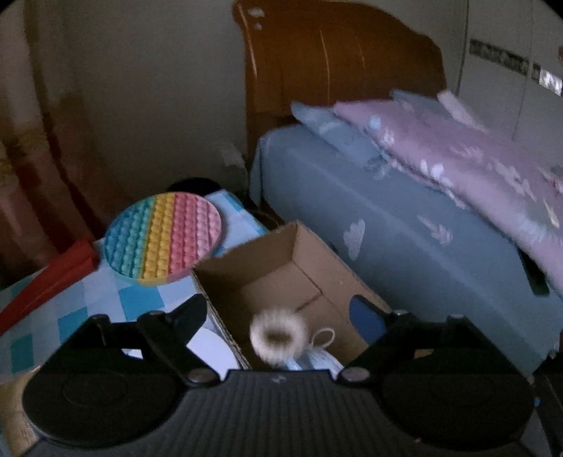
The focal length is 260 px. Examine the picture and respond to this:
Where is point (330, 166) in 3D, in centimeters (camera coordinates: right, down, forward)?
(15.6, -20.9, 77.2)

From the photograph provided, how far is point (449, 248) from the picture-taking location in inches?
20.51

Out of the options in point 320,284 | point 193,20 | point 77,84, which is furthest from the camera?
point 193,20

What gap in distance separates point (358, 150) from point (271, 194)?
0.39m

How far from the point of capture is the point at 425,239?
54.3cm

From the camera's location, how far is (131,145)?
0.85m

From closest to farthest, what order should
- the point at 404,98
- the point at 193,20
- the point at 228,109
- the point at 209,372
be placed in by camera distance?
the point at 209,372, the point at 193,20, the point at 228,109, the point at 404,98

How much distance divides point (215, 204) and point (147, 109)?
0.68 meters

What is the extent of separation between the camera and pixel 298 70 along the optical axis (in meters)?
0.90

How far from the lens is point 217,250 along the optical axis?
35.8 centimetres

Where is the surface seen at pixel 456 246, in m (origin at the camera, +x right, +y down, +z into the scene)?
(0.420, 0.026, 0.525)

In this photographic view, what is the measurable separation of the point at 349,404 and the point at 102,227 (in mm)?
763

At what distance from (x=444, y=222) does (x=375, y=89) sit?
2.990ft

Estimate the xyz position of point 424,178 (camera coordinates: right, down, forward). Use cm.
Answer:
(43.8, -17.4, 69.8)

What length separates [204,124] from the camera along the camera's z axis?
3.202ft

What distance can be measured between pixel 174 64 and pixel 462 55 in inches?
106.93

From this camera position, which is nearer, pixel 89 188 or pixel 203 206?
pixel 203 206

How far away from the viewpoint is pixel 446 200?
656mm

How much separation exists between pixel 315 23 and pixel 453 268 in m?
1.07

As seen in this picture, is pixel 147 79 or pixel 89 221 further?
pixel 147 79

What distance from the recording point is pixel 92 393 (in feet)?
0.14

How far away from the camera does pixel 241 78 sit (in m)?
0.92
